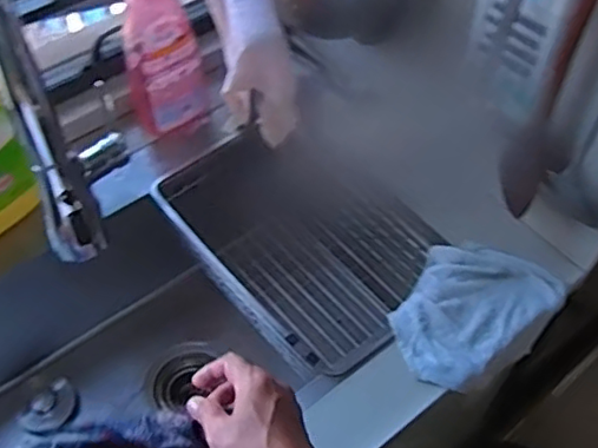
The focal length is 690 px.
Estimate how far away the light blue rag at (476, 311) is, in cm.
84.5
